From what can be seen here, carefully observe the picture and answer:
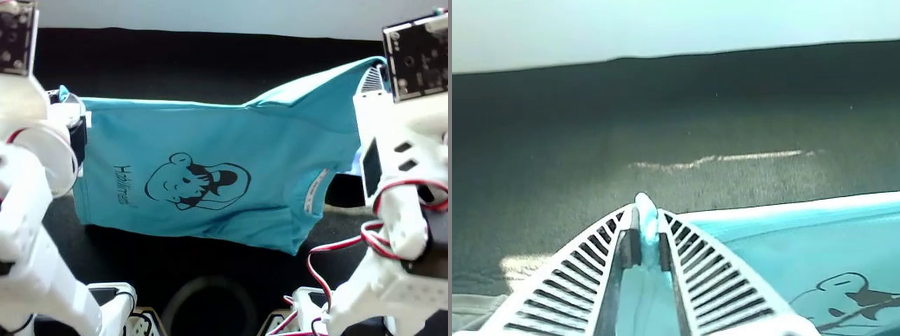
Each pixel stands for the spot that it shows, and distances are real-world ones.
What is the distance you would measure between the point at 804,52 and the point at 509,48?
0.422 meters

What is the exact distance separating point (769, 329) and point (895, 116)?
519mm

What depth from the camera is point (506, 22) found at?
0.507 metres

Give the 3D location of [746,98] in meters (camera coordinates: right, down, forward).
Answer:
(0.099, -0.098, 0.552)

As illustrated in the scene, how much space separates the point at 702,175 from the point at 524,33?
297 mm

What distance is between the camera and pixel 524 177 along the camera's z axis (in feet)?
1.666

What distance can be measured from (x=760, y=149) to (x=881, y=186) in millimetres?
145

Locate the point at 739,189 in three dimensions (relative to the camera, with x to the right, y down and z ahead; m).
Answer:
(0.076, 0.026, 0.469)

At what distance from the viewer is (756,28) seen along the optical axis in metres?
0.497

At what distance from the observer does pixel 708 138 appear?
51.9 centimetres

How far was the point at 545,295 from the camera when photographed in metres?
0.091

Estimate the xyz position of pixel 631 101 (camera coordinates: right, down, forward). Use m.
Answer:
(-0.065, -0.097, 0.570)

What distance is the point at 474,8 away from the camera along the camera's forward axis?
1.604 ft

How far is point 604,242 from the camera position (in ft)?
0.370

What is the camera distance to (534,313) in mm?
84

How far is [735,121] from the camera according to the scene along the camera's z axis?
53.1 cm

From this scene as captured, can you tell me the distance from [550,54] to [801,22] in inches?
13.12

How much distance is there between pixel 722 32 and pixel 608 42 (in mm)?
150
